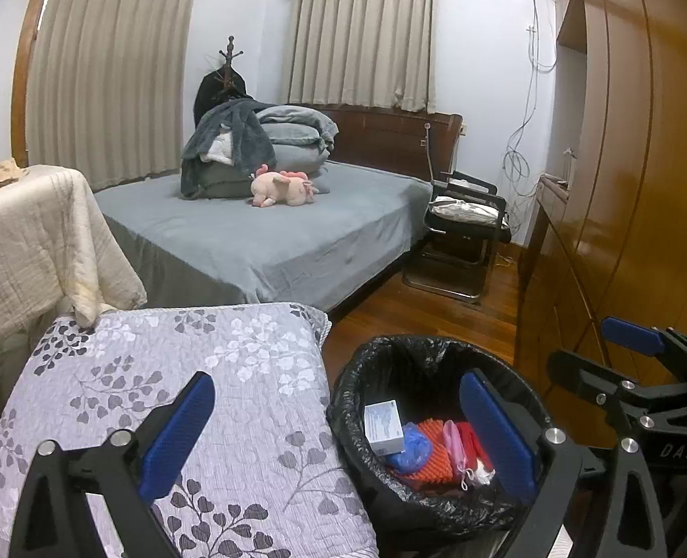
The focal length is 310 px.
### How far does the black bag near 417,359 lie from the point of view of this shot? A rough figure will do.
48 cm

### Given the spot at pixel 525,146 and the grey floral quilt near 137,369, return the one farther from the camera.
The spot at pixel 525,146

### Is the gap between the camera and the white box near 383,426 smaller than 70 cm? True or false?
True

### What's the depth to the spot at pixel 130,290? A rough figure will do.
64 cm

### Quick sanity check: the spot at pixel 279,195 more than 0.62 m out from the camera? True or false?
True

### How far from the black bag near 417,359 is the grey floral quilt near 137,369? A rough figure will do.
46 cm

